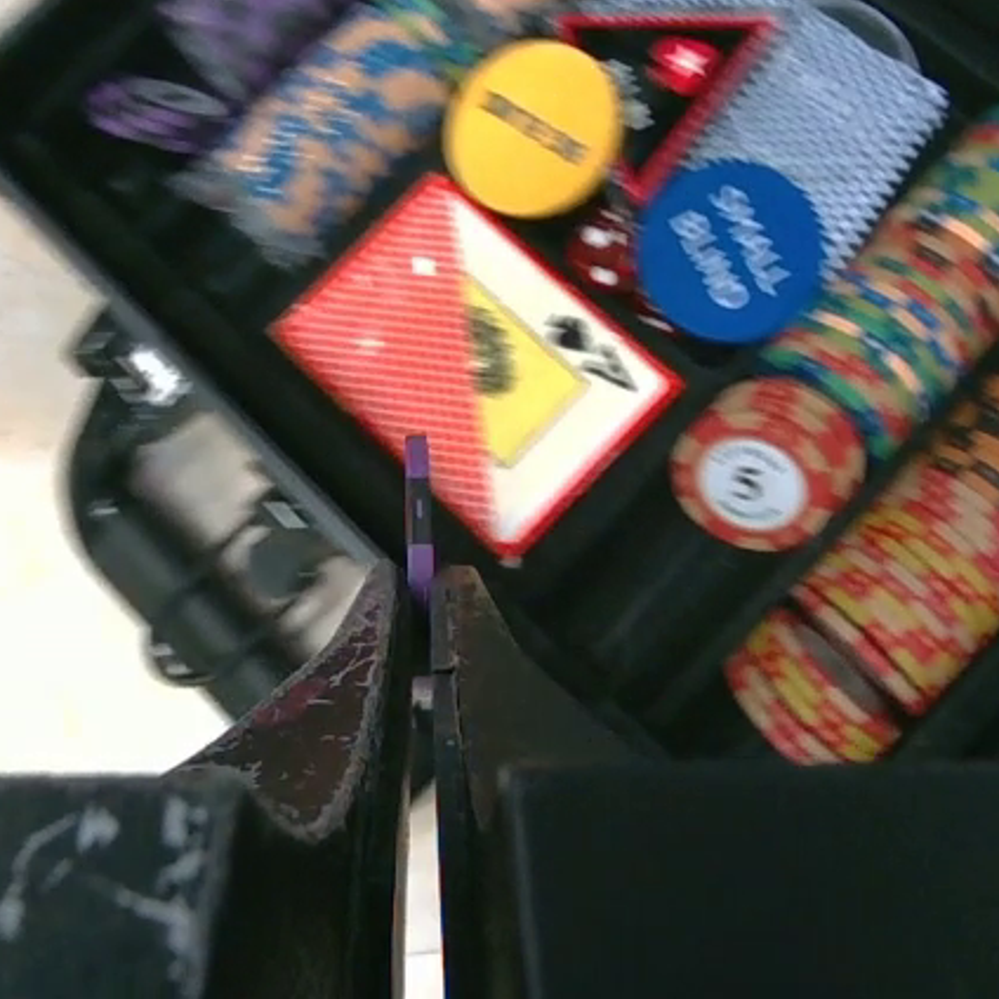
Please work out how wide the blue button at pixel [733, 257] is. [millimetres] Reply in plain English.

The physical width of the blue button at pixel [733, 257] comes out to 47 mm.

